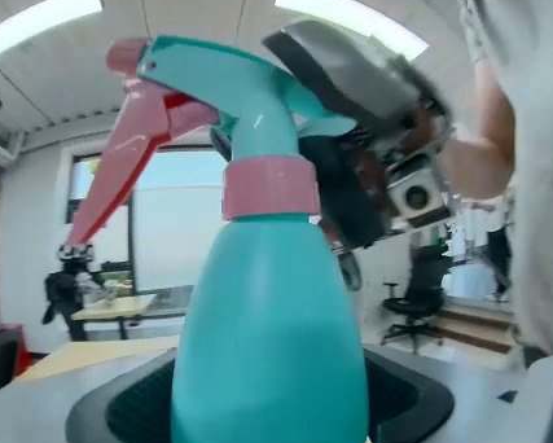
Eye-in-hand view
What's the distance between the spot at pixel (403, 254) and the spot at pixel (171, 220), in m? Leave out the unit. 3.12
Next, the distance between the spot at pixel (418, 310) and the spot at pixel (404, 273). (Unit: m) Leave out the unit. 1.00
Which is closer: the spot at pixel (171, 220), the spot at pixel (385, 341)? spot at pixel (385, 341)
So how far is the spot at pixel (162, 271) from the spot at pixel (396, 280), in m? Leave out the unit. 3.06
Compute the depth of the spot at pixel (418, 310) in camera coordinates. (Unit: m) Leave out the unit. 1.53
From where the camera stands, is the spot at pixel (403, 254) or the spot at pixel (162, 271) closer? spot at pixel (162, 271)
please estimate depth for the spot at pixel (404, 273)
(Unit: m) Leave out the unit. 2.43
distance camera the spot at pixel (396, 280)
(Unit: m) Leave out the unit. 2.35
